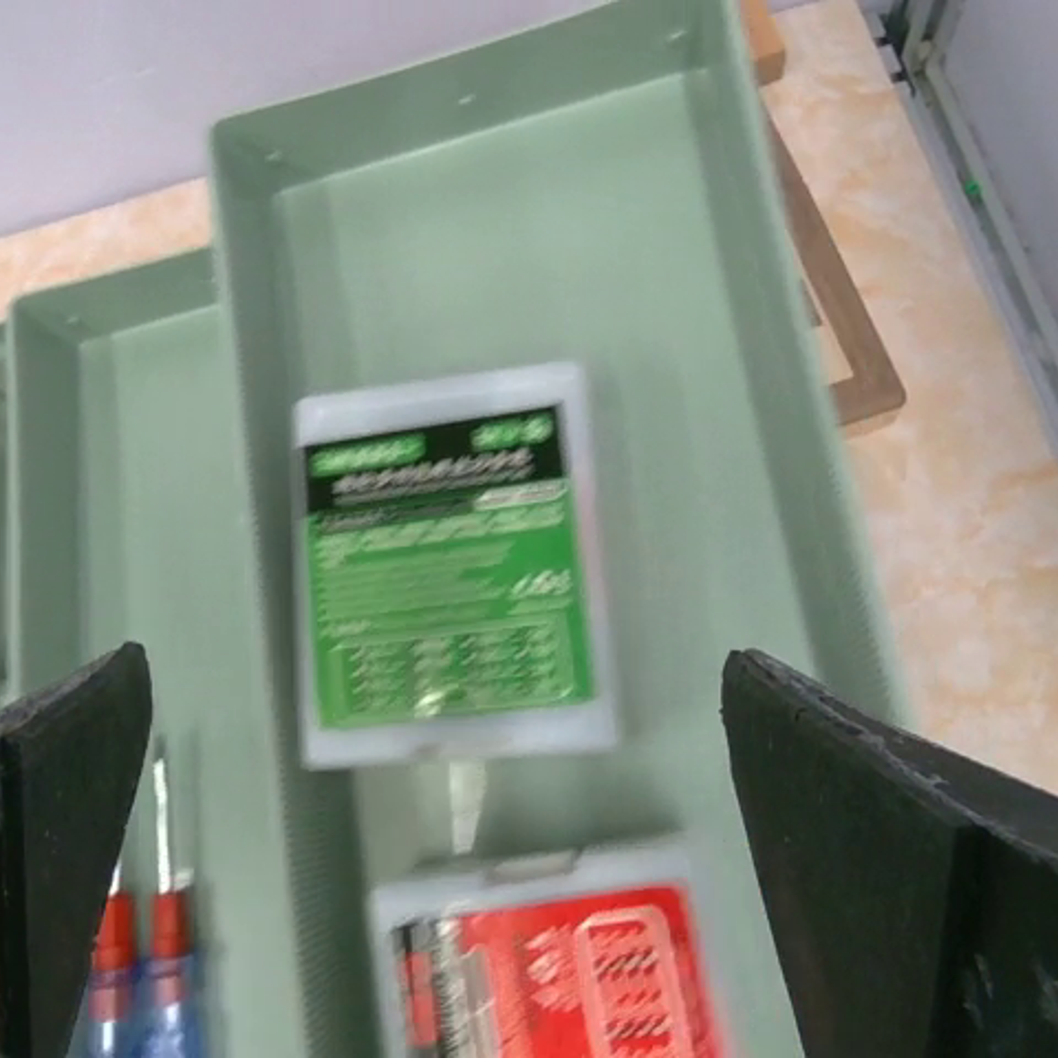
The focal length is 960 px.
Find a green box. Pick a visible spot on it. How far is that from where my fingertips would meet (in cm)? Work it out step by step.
Where the fingertips would meet: at (433, 667), depth ≈ 14.9 cm
Green box: at (450, 563), depth ≈ 25.2 cm
Forward = object depth - fingertip depth = 25.2 - 14.9 = 10.3 cm
Right of the fingertips ≈ 0.2 cm
Down from the fingertips ≈ -1.3 cm
Distance = sqrt(forward^2 + right^2 + down^2) = sqrt(10.3^2 + 0.2^2 + (-1.3)^2) = 10.4 cm
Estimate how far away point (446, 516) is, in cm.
25.5
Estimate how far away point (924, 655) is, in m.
0.457
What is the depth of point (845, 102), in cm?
56.1
